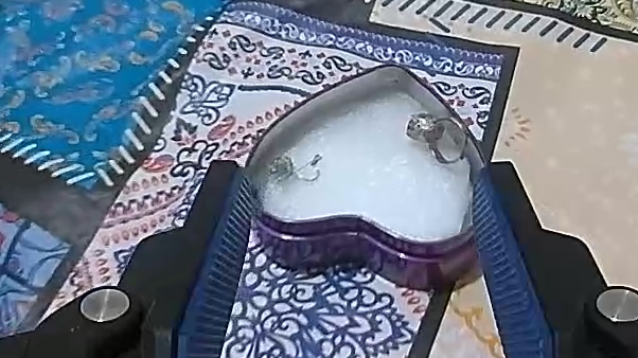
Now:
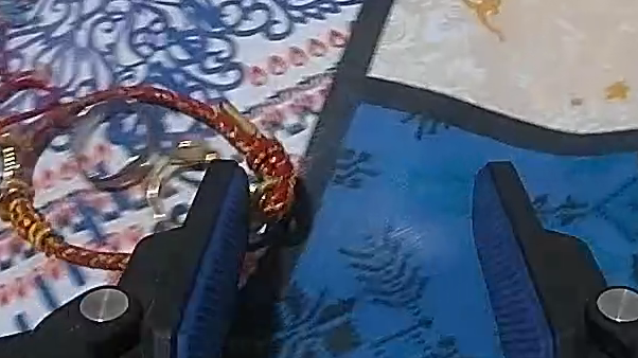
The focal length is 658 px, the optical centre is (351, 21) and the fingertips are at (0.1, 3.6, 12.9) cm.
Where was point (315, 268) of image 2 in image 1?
out of view
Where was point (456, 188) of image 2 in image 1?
out of view
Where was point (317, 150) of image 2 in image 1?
out of view
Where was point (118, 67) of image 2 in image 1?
out of view
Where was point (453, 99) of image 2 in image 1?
out of view
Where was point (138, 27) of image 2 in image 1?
[262, 350]
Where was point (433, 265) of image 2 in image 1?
out of view
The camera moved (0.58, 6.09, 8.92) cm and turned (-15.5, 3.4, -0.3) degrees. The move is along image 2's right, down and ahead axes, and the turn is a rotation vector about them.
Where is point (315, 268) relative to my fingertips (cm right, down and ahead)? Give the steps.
Same point in image 1: out of view, so can't triangulate
Estimated depth ≈ 11.7 cm
Right of the camera ≈ -0.7 cm
Down from the camera ≈ 4.6 cm
Offset = (right, down, depth) − fingertips = (-0.7, 4.6, 11.7) − (0.1, 3.6, 12.9) = (-0.8, 1.0, -1.2) cm
Between the fingers? yes
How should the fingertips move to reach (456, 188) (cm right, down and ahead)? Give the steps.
Same point in image 1: out of view, so can't triangulate
Estimated depth ≈ 12.8 cm
Right of the camera ≈ 2.1 cm
Down from the camera ≈ 3.4 cm
Offset = (right, down, depth) − fingertips = (2.1, 3.4, 12.8) − (0.1, 3.6, 12.9) = (2.0, -0.2, -0.1) cm
Between the fingers? yes
